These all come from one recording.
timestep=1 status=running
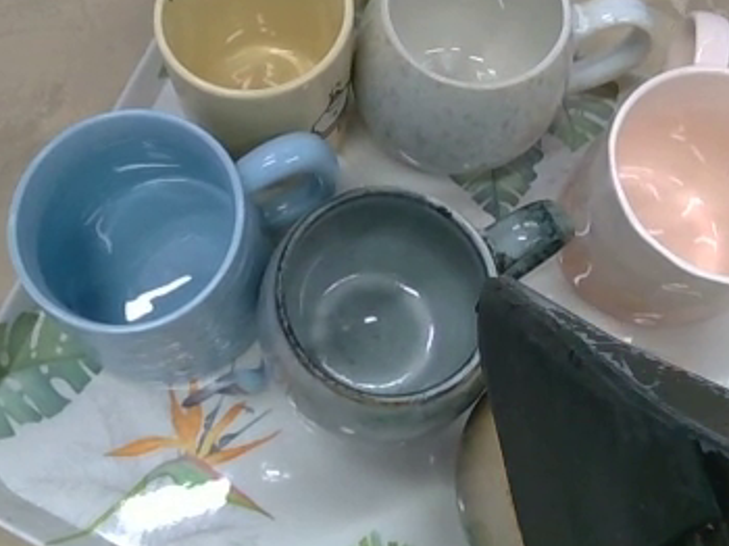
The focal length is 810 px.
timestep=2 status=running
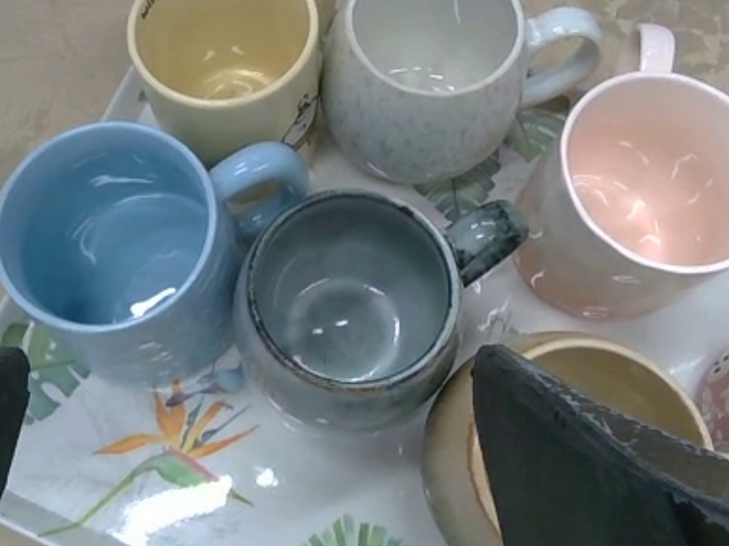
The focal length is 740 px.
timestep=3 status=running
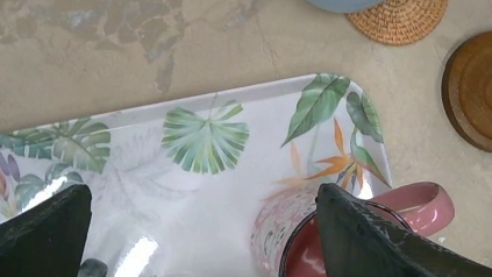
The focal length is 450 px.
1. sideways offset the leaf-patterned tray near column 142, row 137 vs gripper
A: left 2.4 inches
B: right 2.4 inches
A
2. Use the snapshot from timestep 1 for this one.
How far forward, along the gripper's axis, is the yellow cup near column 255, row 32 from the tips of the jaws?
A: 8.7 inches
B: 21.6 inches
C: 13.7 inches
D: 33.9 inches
A
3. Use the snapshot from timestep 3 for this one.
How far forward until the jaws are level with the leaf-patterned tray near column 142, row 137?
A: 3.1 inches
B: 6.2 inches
B
